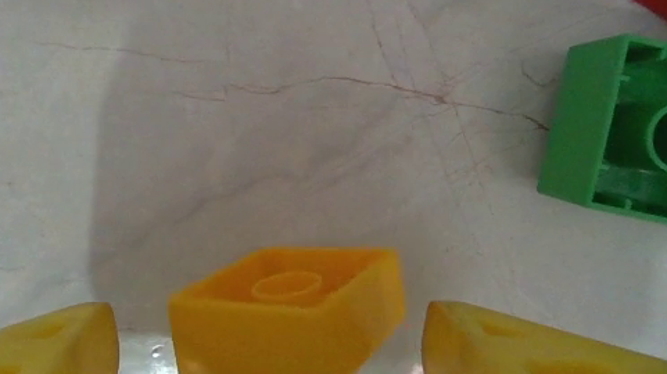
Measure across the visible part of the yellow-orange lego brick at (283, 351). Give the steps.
Actual size ≈ 3.3 cm
Endpoints: (175, 351), (373, 351)
Size in the image = 373 - 175 = 198 px
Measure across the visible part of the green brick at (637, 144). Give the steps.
Actual size ≈ 3.1 cm
Endpoints: (624, 213), (659, 42)
Size in the image = √((659 - 624)² + (213 - 42)²) = 175 px
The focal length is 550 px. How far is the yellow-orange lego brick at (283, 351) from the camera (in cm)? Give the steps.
Depth = focal length · actual size / size in the image = 550 · 3.3 / 198 = 9.2 cm
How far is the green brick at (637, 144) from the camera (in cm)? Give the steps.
Depth = focal length · actual size / size in the image = 550 · 3.1 / 175 = 9.7 cm
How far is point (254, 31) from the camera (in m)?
0.119
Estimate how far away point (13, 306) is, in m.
0.122
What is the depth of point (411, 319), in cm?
12.0
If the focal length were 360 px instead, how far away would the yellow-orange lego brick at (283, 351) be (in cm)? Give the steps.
Depth = focal length · actual size / size in the image = 360 · 3.3 / 198 = 6.0 cm
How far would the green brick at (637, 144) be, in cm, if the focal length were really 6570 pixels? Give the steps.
Depth = focal length · actual size / size in the image = 6570 · 3.1 / 175 = 116.4 cm
